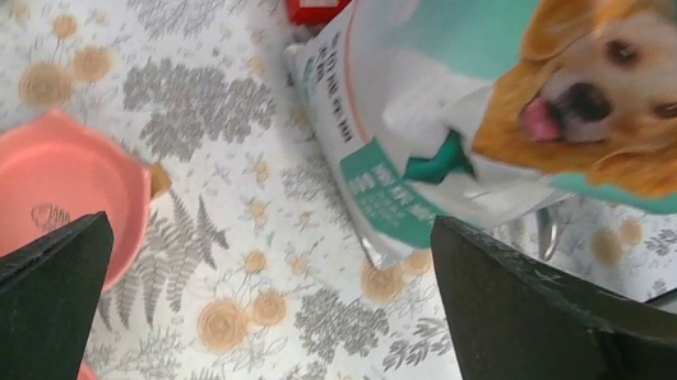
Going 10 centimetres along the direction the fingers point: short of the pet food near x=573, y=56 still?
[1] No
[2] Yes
[2] Yes
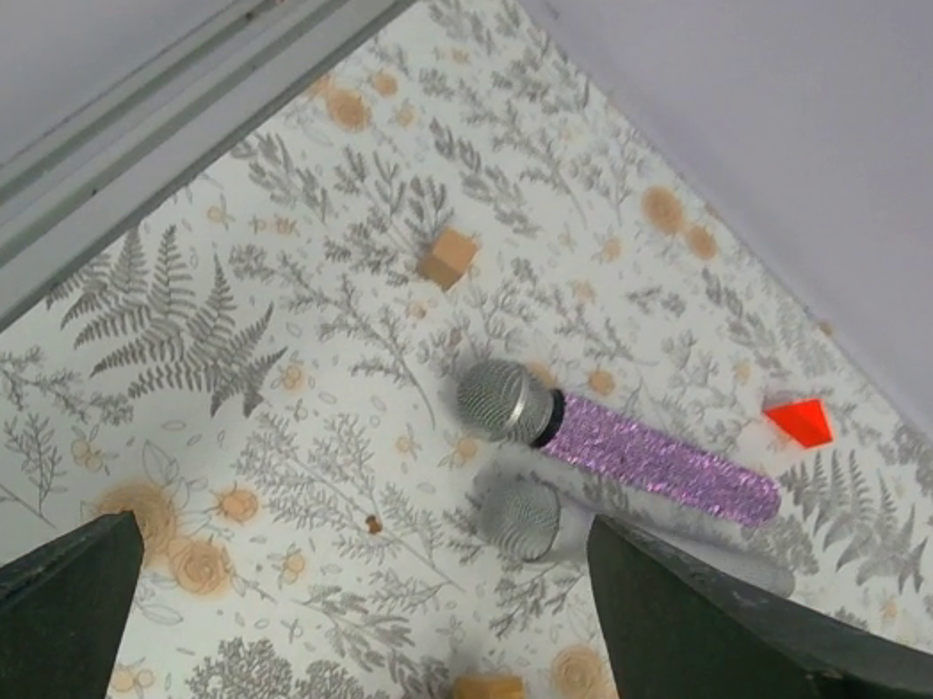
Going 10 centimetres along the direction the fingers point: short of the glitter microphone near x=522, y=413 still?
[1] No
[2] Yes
[2] Yes
